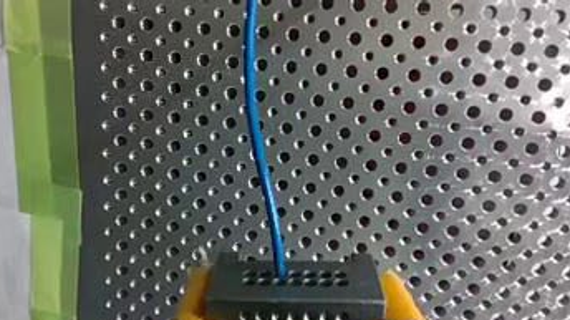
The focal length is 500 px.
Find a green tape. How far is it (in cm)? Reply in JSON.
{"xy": [38, 35], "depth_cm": 35.1}
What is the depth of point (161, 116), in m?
0.353
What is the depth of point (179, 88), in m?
0.351
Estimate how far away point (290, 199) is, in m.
0.355
